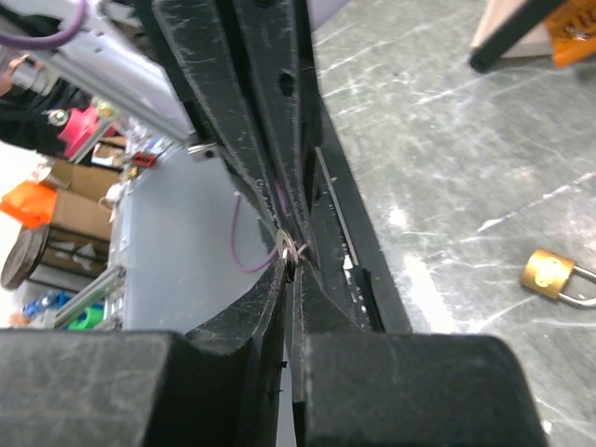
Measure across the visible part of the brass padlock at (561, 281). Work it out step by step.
Real size ≈ 3.6 cm
Edges: (555, 299), (569, 259)
Size in pixels = sqrt((569 - 555)^2 + (299 - 259)^2) = 42 px
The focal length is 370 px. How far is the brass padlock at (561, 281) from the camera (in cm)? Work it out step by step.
Depth = focal length * real size / size in pixels = 370 * 3.6 / 42 = 31.7 cm
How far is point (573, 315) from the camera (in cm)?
29.9
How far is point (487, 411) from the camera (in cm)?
3.0
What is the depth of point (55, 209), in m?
2.05
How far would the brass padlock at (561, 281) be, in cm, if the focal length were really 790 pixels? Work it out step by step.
Depth = focal length * real size / size in pixels = 790 * 3.6 / 42 = 67.7 cm
